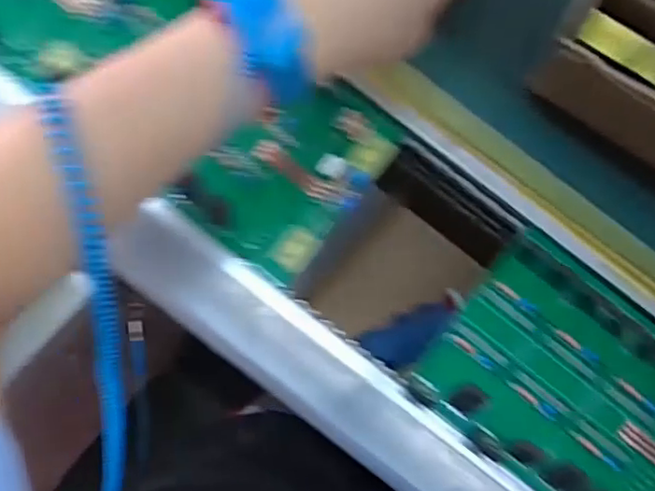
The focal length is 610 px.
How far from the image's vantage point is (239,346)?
0.341 metres

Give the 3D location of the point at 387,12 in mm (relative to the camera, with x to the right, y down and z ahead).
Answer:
(30, -113, 334)

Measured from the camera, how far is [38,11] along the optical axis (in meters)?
0.397

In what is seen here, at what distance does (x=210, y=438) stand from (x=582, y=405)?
24.8 cm

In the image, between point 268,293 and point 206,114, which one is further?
point 268,293

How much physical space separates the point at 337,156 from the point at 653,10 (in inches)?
6.76

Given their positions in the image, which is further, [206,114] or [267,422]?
[267,422]

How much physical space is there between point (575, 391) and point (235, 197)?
0.228 meters

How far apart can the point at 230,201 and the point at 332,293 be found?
14.6cm

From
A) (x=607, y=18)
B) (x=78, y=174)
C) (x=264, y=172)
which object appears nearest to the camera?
(x=78, y=174)

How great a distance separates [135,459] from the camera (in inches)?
16.47

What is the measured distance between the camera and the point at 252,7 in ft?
0.874

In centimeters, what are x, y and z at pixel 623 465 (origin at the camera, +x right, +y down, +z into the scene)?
(17.4, 12.9, 34.2)

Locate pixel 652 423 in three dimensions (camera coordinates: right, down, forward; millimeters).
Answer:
(190, 105, 345)

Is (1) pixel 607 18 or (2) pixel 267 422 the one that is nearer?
(1) pixel 607 18

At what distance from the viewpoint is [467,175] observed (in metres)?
0.376

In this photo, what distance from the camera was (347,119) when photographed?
1.267 ft

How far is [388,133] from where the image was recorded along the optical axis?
0.388m

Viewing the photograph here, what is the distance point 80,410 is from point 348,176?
0.460 metres

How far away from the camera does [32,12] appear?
397 mm

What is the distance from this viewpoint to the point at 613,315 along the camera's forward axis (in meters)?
0.362

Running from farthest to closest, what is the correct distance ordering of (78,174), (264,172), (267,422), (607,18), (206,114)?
(267,422) → (264,172) → (607,18) → (206,114) → (78,174)
